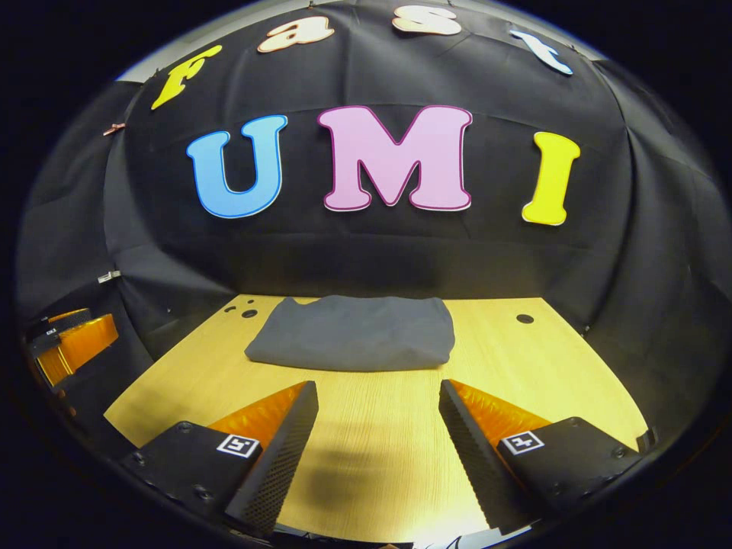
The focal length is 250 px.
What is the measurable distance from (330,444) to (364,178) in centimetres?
62.5

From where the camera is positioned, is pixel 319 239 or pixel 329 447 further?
pixel 319 239

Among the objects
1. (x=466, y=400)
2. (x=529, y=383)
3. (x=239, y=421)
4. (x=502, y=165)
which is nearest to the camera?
(x=239, y=421)

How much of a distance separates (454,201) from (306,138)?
0.418 metres

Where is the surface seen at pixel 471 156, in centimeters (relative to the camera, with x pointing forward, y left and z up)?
(50.0, -25.6, 33.4)

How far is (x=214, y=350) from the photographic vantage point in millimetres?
541

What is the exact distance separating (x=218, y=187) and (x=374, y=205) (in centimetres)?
45.2

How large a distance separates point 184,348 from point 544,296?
118.3cm

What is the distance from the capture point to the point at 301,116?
482 mm

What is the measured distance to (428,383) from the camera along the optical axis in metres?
0.412

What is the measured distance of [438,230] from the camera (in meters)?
0.617

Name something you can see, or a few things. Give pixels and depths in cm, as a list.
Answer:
- bench [375,449]: 27.7 cm
- grey garment [356,334]: 55.7 cm

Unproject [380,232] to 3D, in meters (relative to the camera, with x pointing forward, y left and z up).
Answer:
(0.637, -0.037, 0.125)

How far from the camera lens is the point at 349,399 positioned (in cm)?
38.7

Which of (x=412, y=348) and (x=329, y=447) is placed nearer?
(x=329, y=447)

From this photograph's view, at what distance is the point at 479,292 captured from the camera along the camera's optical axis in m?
0.712

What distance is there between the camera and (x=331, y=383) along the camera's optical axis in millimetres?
433

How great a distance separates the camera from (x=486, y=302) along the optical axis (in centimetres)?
71.9
